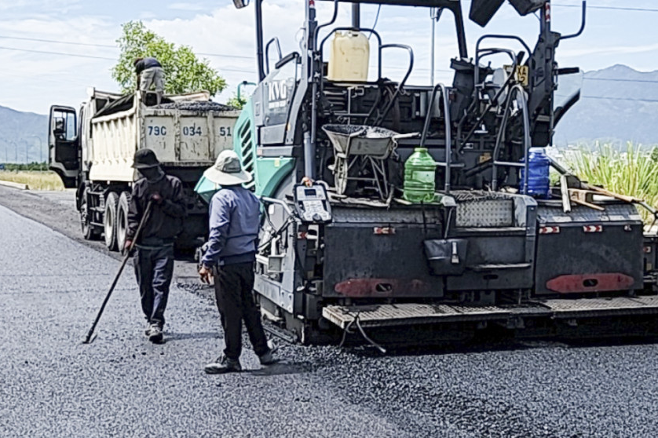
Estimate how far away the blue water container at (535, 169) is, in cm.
968.8
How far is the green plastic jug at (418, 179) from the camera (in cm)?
894.5
